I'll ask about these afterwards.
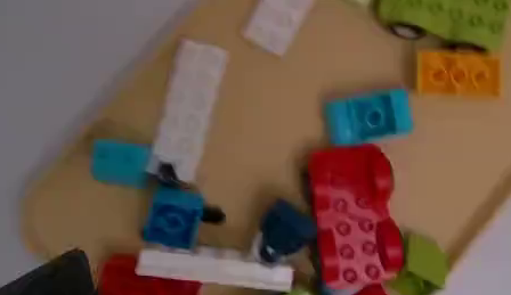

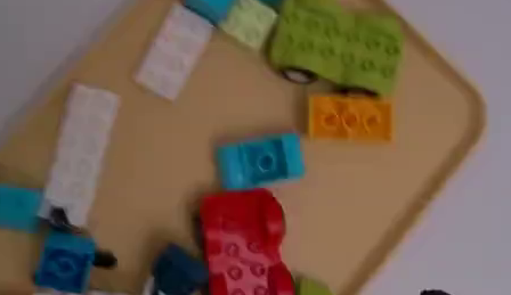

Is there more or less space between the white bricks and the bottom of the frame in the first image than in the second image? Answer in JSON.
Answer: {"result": "more"}
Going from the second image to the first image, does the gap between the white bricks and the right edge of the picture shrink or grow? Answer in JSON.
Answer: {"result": "shrink"}
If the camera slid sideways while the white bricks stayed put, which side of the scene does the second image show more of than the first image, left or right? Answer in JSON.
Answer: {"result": "right"}
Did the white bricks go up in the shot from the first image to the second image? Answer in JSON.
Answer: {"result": "no"}
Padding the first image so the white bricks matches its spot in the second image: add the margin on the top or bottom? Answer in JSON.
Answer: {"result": "top"}
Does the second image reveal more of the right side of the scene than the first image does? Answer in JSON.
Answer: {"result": "yes"}
